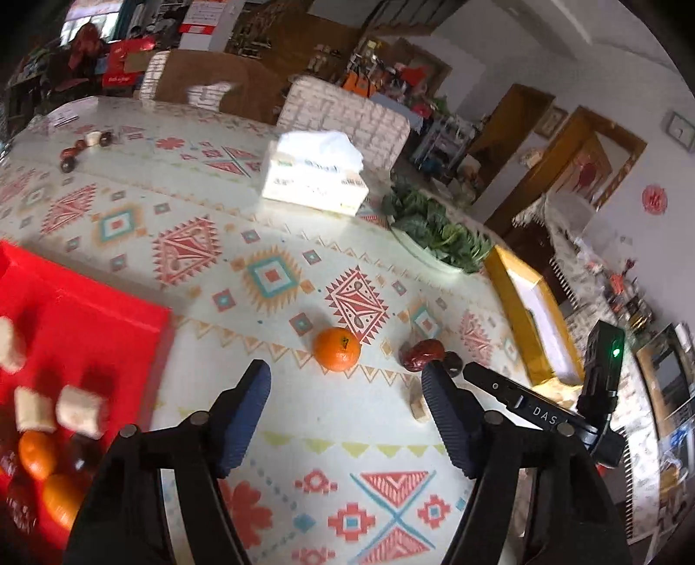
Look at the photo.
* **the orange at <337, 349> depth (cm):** 20
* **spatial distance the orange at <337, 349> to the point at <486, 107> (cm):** 457
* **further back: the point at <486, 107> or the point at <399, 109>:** point at <486, 107>
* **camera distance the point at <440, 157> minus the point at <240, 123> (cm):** 298
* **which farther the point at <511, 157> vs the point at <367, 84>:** point at <511, 157>
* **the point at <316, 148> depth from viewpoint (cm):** 32
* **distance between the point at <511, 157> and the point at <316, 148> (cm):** 326
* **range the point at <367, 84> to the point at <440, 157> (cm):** 190
